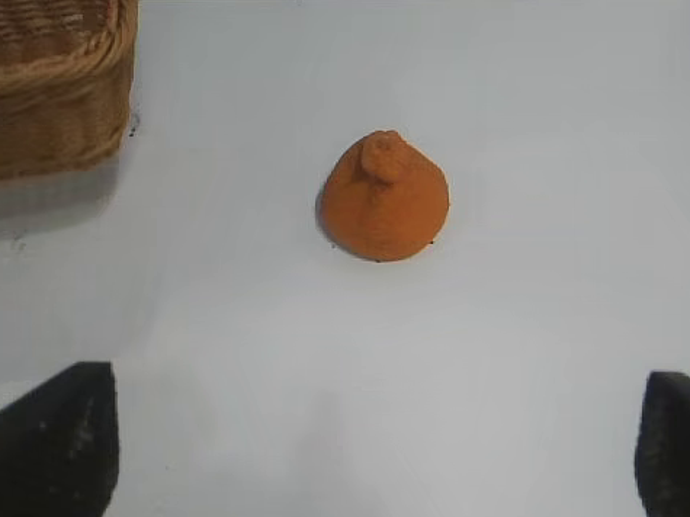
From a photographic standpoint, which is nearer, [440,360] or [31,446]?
[31,446]

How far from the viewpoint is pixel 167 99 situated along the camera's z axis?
596 millimetres

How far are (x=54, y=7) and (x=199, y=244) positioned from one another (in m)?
0.221

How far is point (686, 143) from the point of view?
517 millimetres

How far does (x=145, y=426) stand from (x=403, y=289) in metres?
0.162

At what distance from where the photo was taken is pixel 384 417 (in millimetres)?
395

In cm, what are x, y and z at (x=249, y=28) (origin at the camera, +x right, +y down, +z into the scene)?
(-8.5, -20.4, 65.8)

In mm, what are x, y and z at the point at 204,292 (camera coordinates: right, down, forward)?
(-86, 21, 462)

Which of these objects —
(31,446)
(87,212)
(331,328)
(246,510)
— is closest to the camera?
(31,446)

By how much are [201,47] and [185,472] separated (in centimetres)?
39.1

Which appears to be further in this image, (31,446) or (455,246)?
(455,246)

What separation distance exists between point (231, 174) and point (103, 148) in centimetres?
10.9

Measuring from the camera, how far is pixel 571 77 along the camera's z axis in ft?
1.890

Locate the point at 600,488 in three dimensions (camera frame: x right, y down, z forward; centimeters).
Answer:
(12.3, 11.1, 36.1)

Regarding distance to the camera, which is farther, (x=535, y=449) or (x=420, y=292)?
(x=420, y=292)

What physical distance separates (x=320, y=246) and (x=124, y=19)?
17.6 centimetres

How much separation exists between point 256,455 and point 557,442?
0.152 m

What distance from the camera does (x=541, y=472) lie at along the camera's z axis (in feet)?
1.209

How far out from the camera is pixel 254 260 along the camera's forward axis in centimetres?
47.6

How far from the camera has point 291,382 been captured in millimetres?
414

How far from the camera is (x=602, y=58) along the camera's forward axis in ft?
1.933

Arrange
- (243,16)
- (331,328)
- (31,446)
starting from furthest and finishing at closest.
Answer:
1. (243,16)
2. (331,328)
3. (31,446)

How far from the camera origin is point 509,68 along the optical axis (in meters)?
0.591
